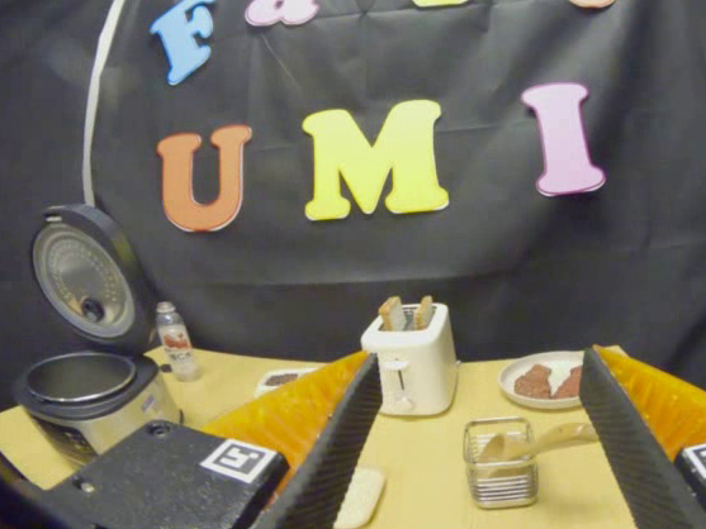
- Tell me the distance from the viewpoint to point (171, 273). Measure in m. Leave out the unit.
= 1.105
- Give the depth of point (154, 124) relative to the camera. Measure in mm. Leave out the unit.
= 1074
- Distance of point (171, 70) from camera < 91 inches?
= yes
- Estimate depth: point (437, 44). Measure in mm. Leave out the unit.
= 854
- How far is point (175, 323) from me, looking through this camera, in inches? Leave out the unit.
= 31.9
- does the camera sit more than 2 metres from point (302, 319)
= no
